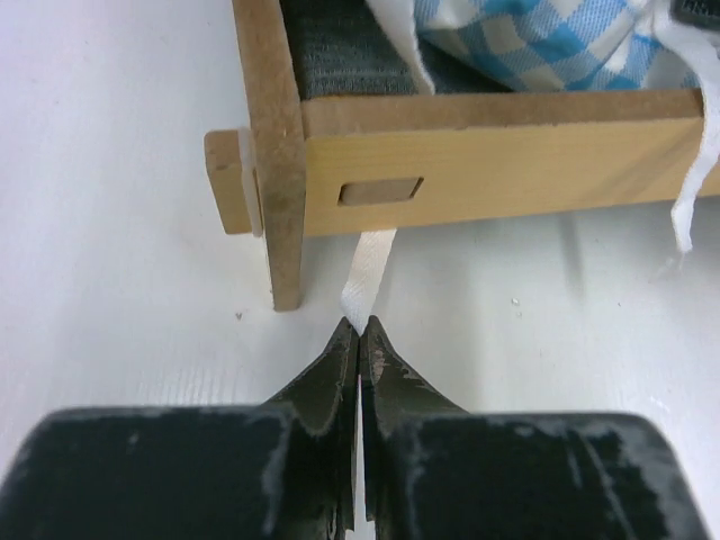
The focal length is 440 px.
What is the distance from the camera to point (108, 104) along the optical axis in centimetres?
19.5

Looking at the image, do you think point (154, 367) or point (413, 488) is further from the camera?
point (154, 367)

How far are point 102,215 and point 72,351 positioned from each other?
2.19 inches

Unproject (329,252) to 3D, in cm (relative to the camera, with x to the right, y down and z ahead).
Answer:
(-1.6, -0.7, 19.1)

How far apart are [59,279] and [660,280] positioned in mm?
271

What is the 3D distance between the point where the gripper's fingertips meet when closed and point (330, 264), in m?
0.05

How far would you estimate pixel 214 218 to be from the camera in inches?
7.34

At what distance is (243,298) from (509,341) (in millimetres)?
115

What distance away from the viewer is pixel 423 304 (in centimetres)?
19.1

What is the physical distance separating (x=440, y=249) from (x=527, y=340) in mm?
56

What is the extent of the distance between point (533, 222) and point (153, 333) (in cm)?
17.8

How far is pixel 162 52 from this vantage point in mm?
210

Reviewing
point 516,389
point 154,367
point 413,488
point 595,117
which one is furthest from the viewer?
point 516,389

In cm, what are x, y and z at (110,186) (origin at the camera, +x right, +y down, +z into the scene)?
(-10.8, -3.5, 18.3)

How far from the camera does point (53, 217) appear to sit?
6.86 inches

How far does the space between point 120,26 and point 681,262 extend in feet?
1.00

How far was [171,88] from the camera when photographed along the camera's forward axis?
20.4cm

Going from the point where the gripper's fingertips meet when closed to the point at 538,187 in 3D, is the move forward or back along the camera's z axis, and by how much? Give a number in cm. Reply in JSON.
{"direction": "back", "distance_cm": 2.8}

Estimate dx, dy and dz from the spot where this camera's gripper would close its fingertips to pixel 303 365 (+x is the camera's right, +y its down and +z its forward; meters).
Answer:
(-0.023, 0.019, 0.024)

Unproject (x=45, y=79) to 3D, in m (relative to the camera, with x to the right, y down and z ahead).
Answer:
(-0.143, -0.085, 0.194)

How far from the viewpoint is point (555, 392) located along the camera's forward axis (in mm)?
188

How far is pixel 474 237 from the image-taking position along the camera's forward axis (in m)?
0.21

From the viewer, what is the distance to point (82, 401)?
0.15 meters

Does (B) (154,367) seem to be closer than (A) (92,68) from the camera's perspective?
Yes

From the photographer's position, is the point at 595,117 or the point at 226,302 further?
the point at 226,302

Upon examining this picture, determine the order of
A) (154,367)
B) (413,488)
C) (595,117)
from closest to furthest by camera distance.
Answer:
1. (413,488)
2. (595,117)
3. (154,367)

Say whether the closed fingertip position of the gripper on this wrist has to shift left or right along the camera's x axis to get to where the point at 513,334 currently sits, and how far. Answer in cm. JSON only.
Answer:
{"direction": "right", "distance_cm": 6.7}
